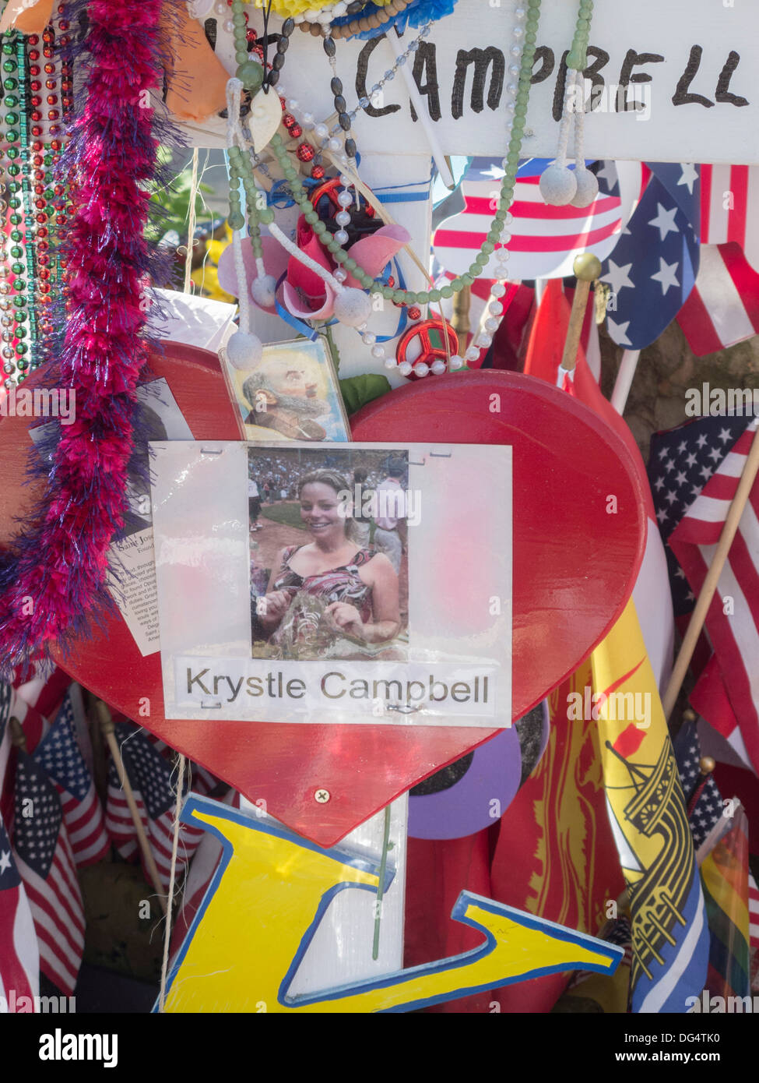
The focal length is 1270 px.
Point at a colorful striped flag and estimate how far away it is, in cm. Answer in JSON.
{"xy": [650, 824], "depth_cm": 118.8}
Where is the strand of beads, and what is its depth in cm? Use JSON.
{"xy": [30, 204], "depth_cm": 90.9}
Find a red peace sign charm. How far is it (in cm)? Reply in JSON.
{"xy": [429, 349], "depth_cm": 92.7}
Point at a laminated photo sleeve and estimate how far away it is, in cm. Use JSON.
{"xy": [332, 580], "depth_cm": 94.9}
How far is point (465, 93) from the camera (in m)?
0.879
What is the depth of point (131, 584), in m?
0.965
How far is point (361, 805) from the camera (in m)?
0.983
